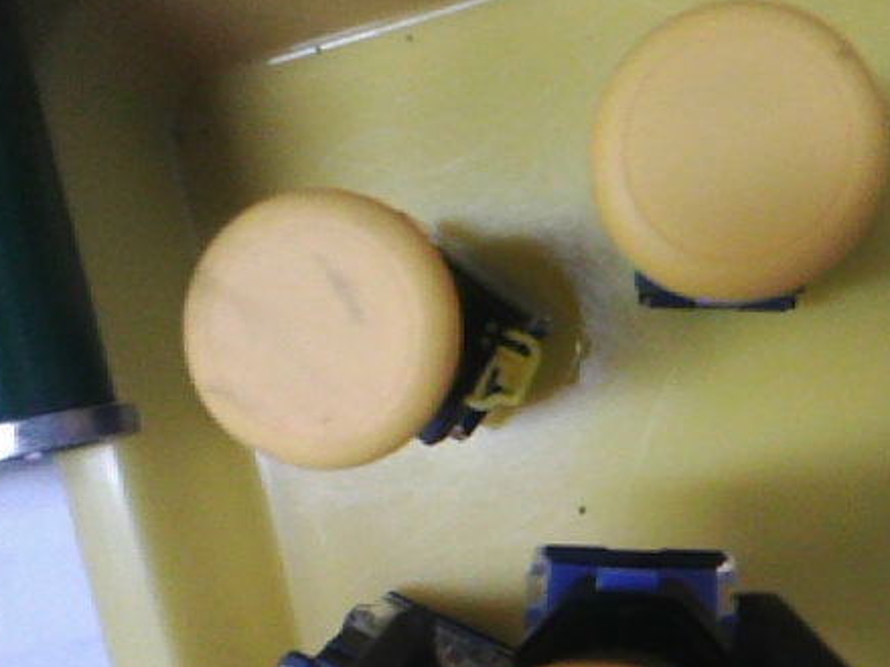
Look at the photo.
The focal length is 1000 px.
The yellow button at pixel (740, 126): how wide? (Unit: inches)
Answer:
It's about 1.5in across.
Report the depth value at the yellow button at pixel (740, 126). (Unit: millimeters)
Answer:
Its depth is about 126mm.
